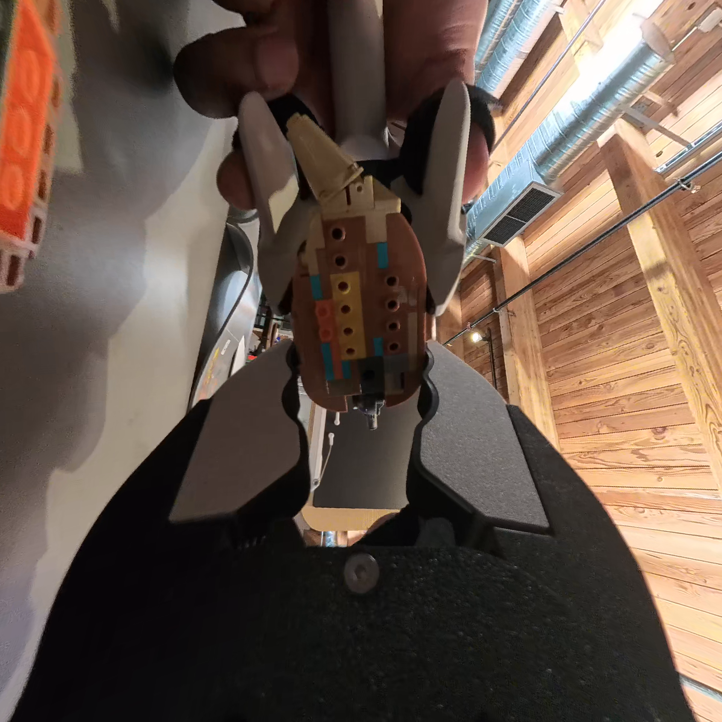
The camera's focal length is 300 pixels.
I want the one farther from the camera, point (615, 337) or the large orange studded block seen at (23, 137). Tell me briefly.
Point (615, 337) is the farther one.
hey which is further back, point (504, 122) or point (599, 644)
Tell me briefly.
Probably point (504, 122).
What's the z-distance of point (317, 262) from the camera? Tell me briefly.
Around 0.103 m.
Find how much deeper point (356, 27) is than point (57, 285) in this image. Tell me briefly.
About 0.040 m further away.
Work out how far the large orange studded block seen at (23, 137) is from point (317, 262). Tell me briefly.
About 0.068 m apart.
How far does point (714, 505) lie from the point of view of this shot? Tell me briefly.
Roughly 1.759 m.
